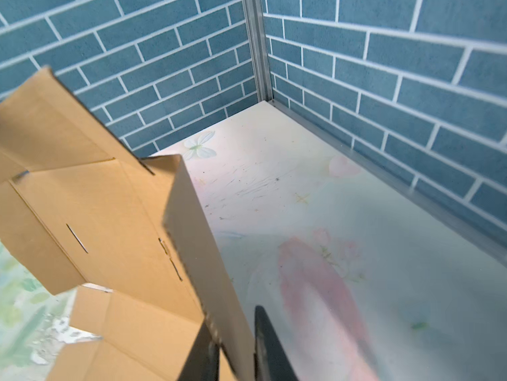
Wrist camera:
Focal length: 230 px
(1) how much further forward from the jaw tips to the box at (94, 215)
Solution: 92 millimeters from the fingertips.
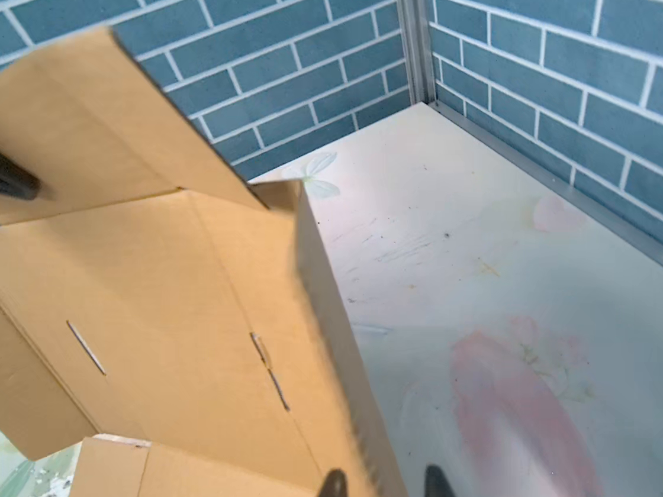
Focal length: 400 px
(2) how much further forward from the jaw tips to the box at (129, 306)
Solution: 86 millimeters from the fingertips.
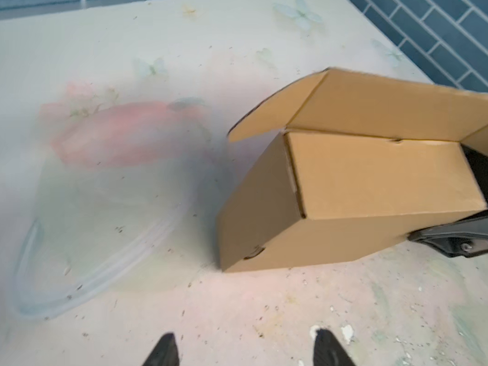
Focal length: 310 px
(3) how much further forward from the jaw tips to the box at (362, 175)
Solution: 107 millimeters from the fingertips.
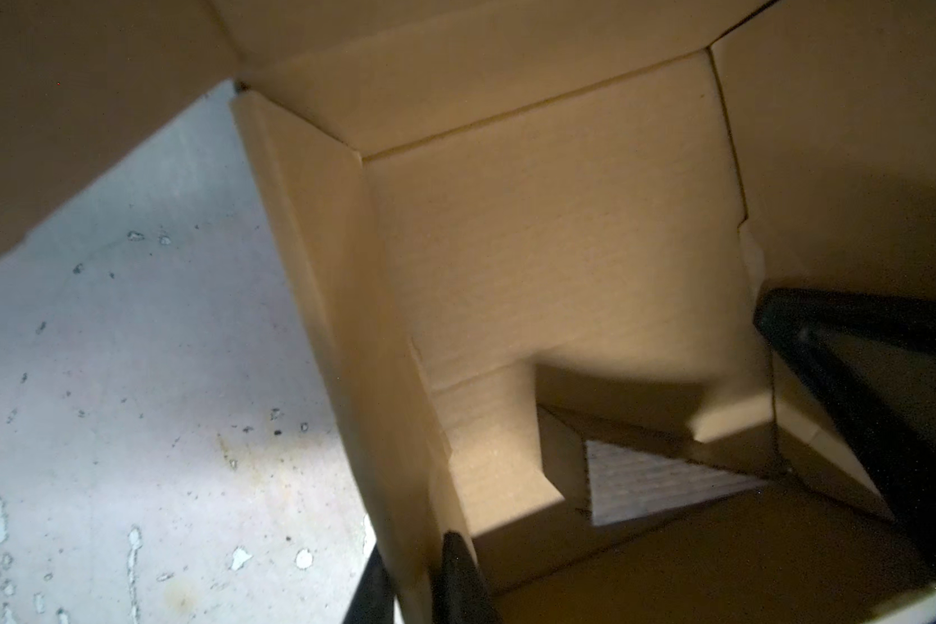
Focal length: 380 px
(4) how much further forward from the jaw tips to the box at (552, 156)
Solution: 75 millimeters from the fingertips.
